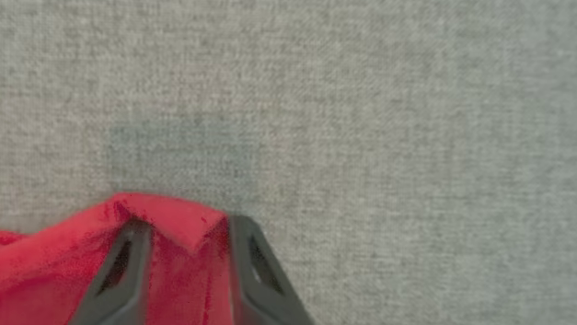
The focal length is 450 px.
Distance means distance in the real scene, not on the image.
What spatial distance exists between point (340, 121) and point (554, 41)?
5.9 centimetres

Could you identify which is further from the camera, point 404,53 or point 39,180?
point 404,53

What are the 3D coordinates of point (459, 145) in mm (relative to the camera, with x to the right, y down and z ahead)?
(39, -4, 119)

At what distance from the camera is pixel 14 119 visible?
0.274 feet

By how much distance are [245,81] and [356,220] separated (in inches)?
1.58

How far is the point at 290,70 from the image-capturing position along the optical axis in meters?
0.10

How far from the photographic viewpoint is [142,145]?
0.09 m

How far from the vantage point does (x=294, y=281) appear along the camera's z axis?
10.5cm

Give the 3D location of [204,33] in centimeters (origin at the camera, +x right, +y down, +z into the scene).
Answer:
(-1.8, -2.8, 9.8)

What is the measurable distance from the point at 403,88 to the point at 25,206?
88 millimetres

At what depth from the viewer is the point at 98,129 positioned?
90mm

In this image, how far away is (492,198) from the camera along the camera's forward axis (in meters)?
0.12

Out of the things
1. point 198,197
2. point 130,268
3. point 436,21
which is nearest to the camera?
point 130,268

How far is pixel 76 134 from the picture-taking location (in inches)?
3.46

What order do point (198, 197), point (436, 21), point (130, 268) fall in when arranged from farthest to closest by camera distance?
point (436, 21)
point (198, 197)
point (130, 268)

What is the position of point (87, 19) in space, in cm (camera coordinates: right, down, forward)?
(-4.1, -3.0, 8.9)

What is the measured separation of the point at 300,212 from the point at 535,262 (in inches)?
2.42

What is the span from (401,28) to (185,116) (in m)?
0.05

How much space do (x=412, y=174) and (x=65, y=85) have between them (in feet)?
0.26

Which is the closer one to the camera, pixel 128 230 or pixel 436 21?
pixel 128 230

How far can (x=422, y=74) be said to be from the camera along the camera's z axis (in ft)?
0.38

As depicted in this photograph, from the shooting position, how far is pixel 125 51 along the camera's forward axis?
92 millimetres

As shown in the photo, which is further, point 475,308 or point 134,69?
point 475,308
